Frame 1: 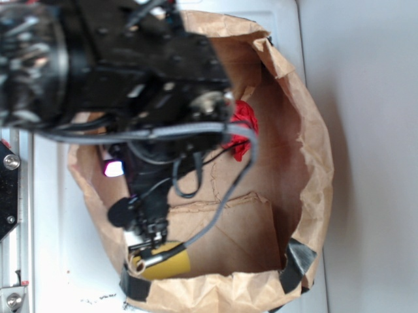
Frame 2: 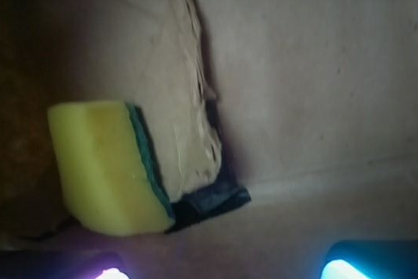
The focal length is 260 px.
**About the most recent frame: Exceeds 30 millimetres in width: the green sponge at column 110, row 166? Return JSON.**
{"value": true}

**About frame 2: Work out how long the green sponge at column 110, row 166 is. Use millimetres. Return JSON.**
{"value_mm": 59}

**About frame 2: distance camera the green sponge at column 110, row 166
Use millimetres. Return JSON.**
{"value_mm": 108}

